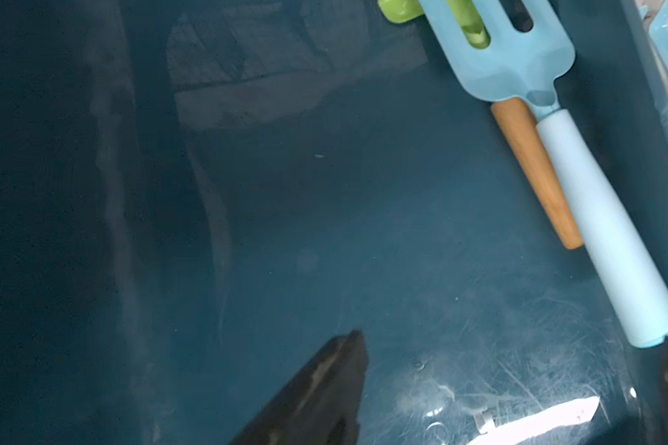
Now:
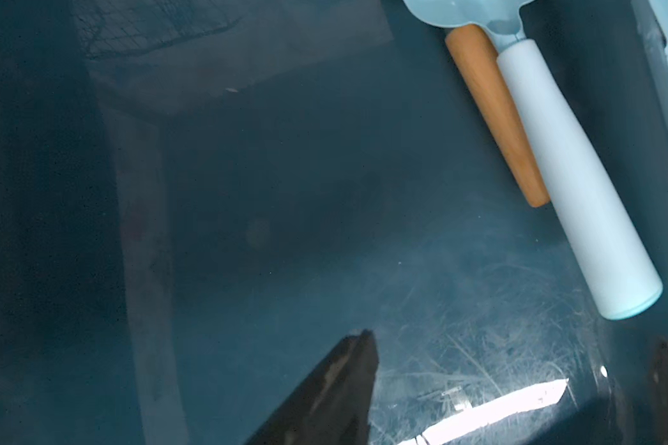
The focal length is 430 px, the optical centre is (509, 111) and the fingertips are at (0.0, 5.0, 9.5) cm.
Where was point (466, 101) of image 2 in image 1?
[509, 160]
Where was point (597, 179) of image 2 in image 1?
[623, 225]
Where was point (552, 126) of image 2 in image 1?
[584, 181]
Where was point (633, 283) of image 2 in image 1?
[656, 315]
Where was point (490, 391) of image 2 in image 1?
[535, 410]
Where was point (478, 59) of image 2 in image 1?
[520, 125]
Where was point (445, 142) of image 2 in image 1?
[491, 193]
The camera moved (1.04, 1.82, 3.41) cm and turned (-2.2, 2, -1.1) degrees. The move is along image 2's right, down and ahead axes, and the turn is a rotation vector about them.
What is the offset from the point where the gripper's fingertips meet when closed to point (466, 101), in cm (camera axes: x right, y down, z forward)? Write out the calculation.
Match in image 1: (509, 160)
Lens distortion: small, but non-square pixels can throw off triangulation
Depth by eye ~ 19.7 cm
Right of the camera = (x - centre x) * depth / focal length = (466 - 509) * 19.7 / 430 = -2.0 cm
Down from the camera = (y - centre y) * depth / focal length = (101 - 111) * 19.7 / 430 = -0.5 cm
Offset = (right, down, depth) - fingertips = (-2.0, -0.5, 19.7) - (0.0, 5.0, 9.5) = (-2.0, -5.5, 10.2) cm
If I closed now, would that point be between the fingertips? no
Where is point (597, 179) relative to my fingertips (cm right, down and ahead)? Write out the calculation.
Match in image 1: (623, 225)
Lens distortion: small, but non-square pixels can throw off triangulation
Depth by eye ~ 16.0 cm
Right of the camera = (x - centre x) * depth / focal length = (597 - 509) * 16.0 / 430 = 3.3 cm
Down from the camera = (y - centre y) * depth / focal length = (179 - 111) * 16.0 / 430 = 2.5 cm
Offset = (right, down, depth) - fingertips = (3.3, 2.5, 16.0) - (0.0, 5.0, 9.5) = (3.3, -2.5, 6.5) cm
If I closed now, would that point be between the fingertips? no
